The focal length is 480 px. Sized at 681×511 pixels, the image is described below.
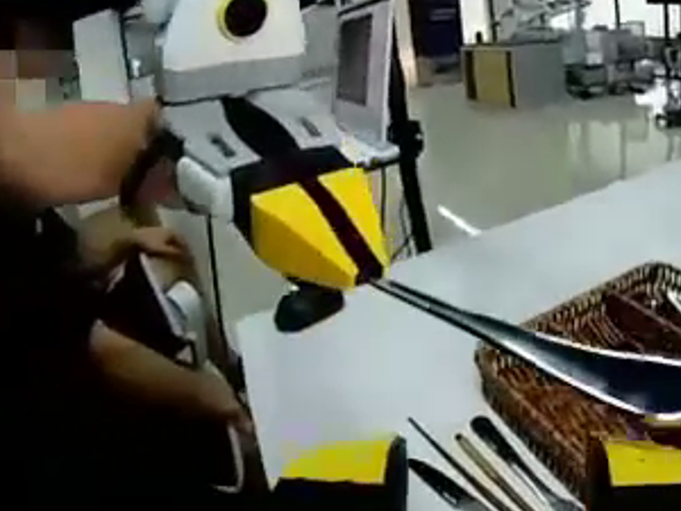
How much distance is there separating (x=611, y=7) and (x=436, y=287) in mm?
6493

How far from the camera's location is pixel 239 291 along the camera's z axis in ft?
8.75

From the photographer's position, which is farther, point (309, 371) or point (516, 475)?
point (309, 371)

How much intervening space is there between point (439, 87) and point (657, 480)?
25.048ft

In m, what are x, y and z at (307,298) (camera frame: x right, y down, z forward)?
(-0.046, 0.057, 0.647)

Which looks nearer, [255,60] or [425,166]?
[255,60]

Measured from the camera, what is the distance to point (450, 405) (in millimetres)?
438

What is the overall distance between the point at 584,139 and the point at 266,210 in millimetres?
4320

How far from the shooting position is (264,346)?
61.5cm

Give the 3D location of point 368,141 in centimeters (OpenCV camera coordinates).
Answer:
(4.3, -18.4, 76.9)

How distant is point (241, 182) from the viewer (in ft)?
0.61

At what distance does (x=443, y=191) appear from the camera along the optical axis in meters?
3.42

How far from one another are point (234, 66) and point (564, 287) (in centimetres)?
48.5

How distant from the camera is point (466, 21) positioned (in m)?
6.26

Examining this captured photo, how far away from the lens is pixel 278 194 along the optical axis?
0.18 metres

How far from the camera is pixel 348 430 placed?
1.466 feet

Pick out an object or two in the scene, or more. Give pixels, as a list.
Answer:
- spoon [611,373]

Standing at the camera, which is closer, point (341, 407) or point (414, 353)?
point (341, 407)
